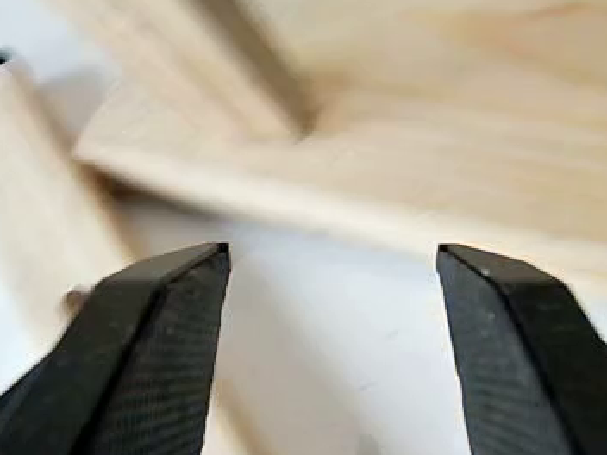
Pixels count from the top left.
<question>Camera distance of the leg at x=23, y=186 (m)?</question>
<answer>Approximately 0.170 m.</answer>
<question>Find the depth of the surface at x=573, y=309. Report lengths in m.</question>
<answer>Approximately 0.067 m.</answer>
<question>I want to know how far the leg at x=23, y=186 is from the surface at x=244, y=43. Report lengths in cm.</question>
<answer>Approximately 8.9 cm.</answer>
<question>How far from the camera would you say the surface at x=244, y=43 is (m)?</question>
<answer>Approximately 0.132 m.</answer>
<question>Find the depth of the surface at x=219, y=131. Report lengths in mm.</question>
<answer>Approximately 157 mm.</answer>
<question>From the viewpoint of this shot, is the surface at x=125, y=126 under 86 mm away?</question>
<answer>No.</answer>
